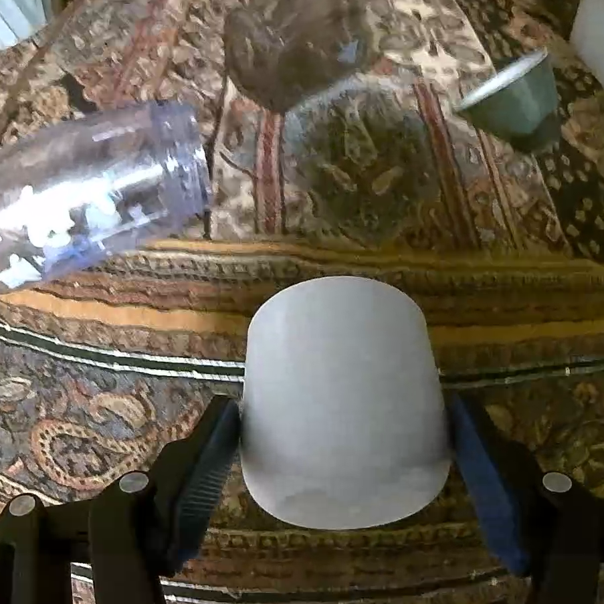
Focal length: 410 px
[request] If this photo were mirrored left-to-right, would the white cup seen at (343, 411) then appear to the left of the green cup seen at (514, 104)?
a: no
b: yes
[reply] a
[request] An arrow drawn on the photo from the white cup seen at (343, 411) to the green cup seen at (514, 104) points which way horizontally, right or left?
a: right
b: left
[reply] a
[request] With one ping from a sonar on the camera, would it pick up the echo off the green cup seen at (514, 104) before the one off the white cup seen at (343, 411)?
a: yes
b: no
[reply] b
[request] Trimming the image upward from its lower edge, which of the white cup seen at (343, 411) or the green cup seen at (514, 104) is the first to be trimmed off?
a: the green cup
b: the white cup
[reply] b
[request] Would `dist(the white cup seen at (343, 411)) > dist(the green cup seen at (514, 104))` evaluate to true, with dist measured from the camera?
a: yes
b: no
[reply] b
